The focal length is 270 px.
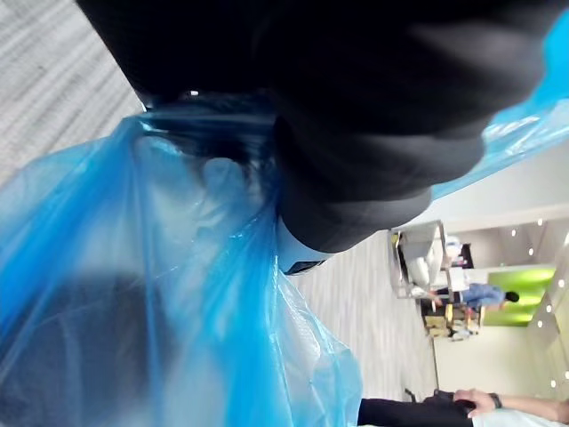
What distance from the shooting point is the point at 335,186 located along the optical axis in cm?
8.2

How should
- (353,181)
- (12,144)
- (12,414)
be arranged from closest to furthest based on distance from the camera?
(353,181)
(12,414)
(12,144)

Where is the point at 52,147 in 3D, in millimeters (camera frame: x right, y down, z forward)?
(-474, -150, 536)

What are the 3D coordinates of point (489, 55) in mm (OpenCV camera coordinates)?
(33, -27, 43)

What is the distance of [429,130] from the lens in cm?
5.7

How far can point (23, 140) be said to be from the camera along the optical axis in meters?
0.497

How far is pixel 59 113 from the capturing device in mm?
550

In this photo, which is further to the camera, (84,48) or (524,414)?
(524,414)

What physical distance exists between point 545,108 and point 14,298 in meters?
0.351

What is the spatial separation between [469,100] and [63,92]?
30.07 inches

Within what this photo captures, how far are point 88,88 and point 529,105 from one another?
78.4cm

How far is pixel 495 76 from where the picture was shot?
0.046 metres

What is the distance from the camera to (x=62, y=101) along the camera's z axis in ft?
1.835

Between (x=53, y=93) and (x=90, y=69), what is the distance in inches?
4.34

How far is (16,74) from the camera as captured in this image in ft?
1.635

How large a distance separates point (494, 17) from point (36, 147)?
2.327ft

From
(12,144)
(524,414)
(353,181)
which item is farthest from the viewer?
(524,414)

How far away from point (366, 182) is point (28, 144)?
68.2 centimetres

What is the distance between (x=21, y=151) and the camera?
0.494 m

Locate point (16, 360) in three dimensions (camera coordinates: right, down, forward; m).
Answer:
(-0.202, 0.102, 0.195)

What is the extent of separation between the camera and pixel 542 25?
4.1cm

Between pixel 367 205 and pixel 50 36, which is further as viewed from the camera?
pixel 50 36
